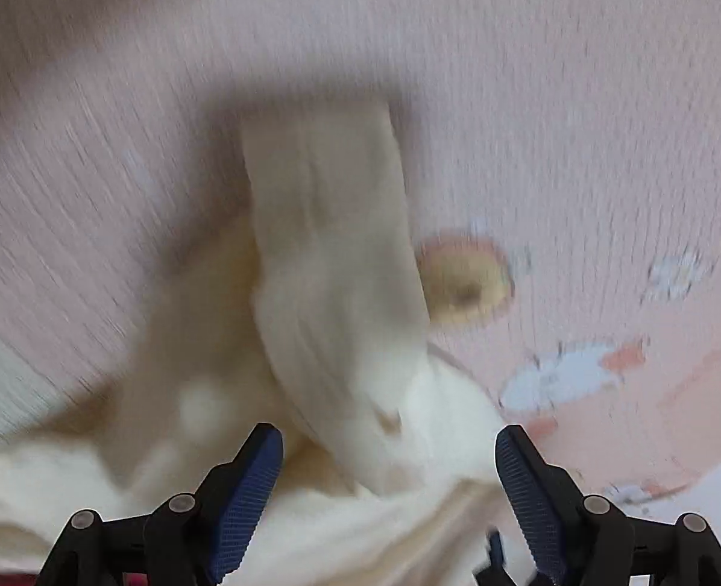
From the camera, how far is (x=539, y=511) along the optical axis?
71mm

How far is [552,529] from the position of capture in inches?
2.39

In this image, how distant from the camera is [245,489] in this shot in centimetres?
7.8

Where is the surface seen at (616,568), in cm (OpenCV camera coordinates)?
(4.8, 5.1, 4.3)

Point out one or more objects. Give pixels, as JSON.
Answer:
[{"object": "cream garment", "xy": [333, 304]}, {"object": "pale pink sheet", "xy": [574, 99]}]

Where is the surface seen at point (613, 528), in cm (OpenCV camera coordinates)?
(5.3, 4.9, 5.3)

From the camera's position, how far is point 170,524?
0.058 m

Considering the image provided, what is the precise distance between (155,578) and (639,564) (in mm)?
99

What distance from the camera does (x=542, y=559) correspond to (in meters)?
0.061

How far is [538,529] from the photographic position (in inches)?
2.62

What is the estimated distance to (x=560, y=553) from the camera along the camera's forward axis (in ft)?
0.179

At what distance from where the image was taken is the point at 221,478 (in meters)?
0.077
